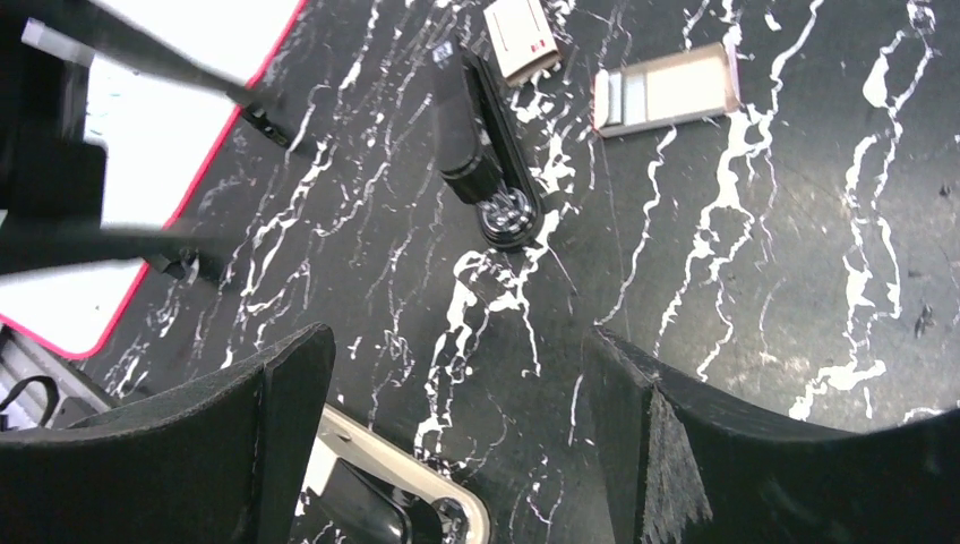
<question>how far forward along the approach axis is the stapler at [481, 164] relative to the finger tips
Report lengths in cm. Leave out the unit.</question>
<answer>12</answer>
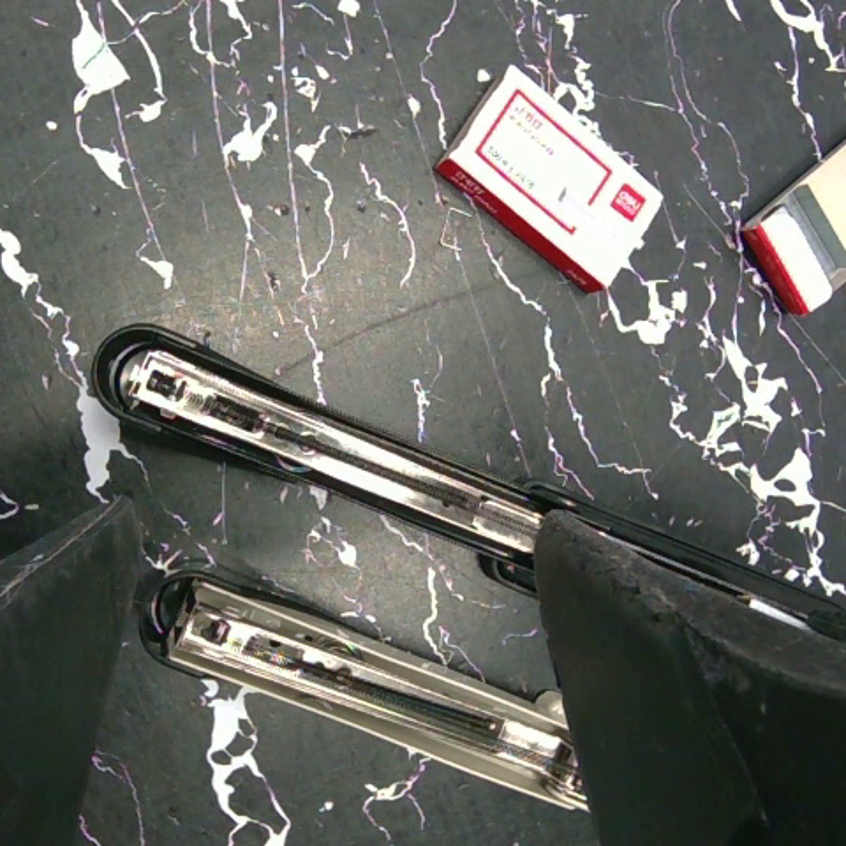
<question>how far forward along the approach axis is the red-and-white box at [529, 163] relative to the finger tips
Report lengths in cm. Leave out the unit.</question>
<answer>14</answer>
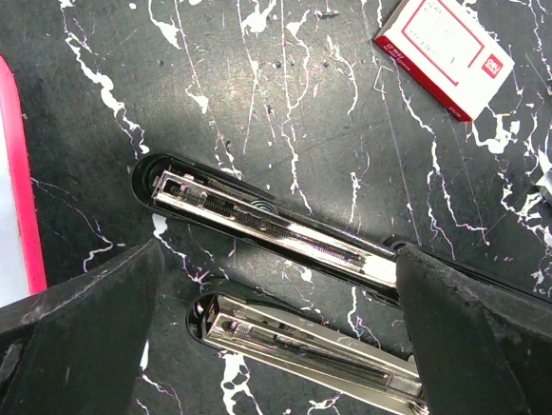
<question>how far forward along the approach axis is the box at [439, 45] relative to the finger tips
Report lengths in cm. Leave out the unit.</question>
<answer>11</answer>
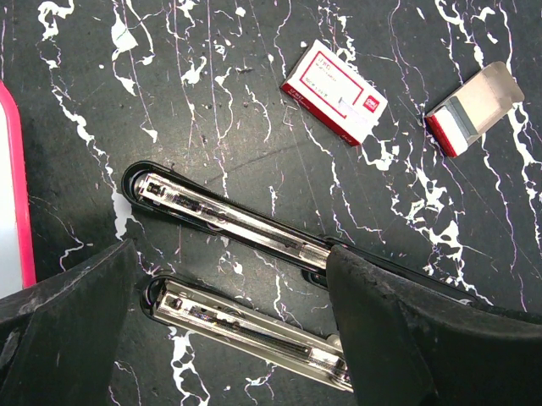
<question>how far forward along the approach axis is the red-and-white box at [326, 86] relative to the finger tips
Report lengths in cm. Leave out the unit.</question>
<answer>14</answer>
